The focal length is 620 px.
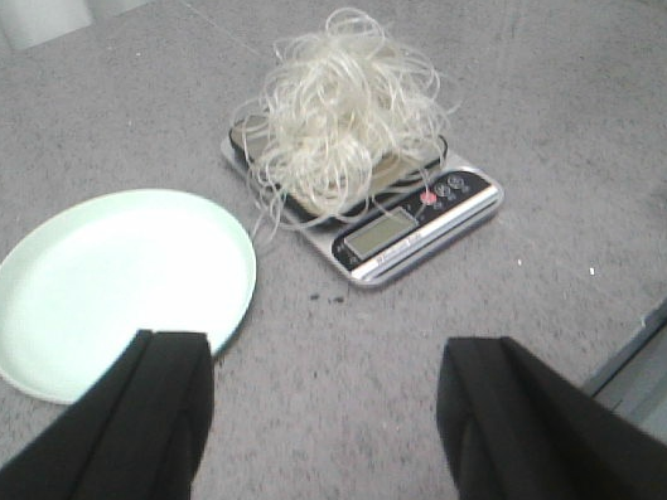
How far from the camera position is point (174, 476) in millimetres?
88

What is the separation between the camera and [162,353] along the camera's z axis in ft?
0.34

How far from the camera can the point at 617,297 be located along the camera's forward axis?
0.43 metres

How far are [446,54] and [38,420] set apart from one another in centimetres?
49.7

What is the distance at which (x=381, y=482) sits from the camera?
1.152 ft

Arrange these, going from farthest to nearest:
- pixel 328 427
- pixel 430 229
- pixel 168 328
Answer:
pixel 430 229 > pixel 168 328 > pixel 328 427

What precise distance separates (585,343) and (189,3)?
23.04 inches

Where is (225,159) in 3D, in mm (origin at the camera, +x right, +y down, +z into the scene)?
(-95, -80, 539)

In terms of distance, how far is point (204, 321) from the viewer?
0.41 metres

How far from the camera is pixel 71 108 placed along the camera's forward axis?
1.963ft

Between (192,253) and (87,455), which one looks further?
(192,253)

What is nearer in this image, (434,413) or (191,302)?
(434,413)

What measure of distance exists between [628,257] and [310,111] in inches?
9.89

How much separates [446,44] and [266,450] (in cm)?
46.6

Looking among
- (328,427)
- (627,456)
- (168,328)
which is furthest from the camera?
(168,328)

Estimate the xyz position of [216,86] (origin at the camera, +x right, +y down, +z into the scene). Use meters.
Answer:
(-0.117, -0.164, 0.615)

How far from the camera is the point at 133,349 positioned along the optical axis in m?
0.10

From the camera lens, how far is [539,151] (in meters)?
0.53

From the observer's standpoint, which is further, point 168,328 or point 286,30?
point 286,30

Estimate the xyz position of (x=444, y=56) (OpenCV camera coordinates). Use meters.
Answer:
(0.115, -0.201, 0.635)

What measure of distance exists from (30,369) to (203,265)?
0.13m

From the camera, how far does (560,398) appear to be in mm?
90

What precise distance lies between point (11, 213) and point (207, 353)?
46.4 centimetres
